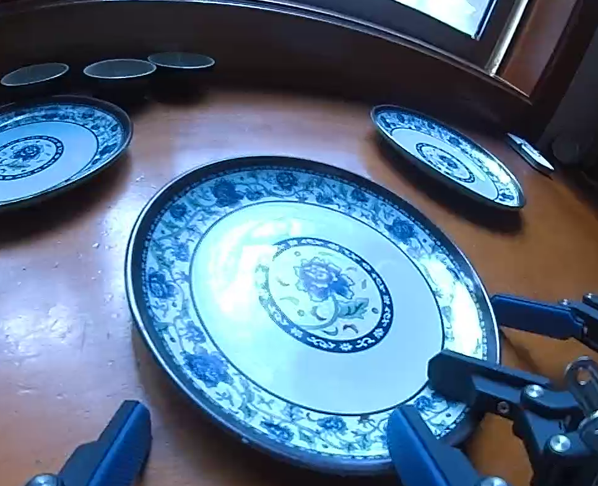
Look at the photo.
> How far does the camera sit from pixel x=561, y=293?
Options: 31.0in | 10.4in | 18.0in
10.4in
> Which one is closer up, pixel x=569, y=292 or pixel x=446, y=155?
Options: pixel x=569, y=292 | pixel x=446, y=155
pixel x=569, y=292
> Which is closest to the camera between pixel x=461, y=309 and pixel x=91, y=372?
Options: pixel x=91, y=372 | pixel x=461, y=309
pixel x=91, y=372
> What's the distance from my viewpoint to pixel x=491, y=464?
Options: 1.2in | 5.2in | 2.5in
5.2in
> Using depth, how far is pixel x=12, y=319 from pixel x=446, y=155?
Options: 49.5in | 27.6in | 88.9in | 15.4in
15.4in
